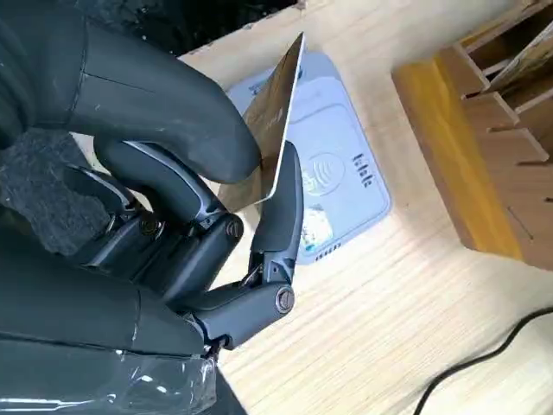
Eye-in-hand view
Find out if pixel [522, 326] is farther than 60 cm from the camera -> no
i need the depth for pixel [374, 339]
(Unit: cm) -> 32.5 cm
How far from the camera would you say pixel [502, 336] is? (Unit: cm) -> 35.7 cm
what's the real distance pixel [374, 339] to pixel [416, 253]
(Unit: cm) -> 8.2 cm
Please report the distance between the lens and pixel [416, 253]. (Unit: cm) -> 32.4 cm
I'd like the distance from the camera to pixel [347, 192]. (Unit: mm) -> 267 mm
